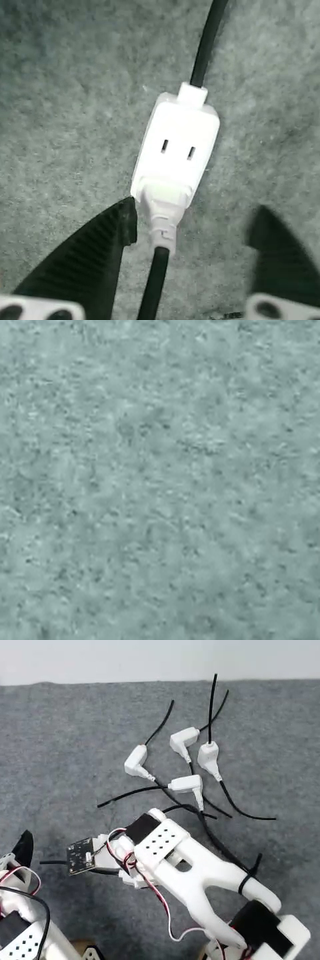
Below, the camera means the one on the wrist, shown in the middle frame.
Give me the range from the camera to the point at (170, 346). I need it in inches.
9.9 in

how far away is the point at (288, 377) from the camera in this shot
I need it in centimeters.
25.3 cm

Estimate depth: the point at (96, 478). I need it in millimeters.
213 mm

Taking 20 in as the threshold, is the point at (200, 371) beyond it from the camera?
nope

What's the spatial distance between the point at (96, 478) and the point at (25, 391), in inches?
1.6 in

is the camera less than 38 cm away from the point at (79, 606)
yep

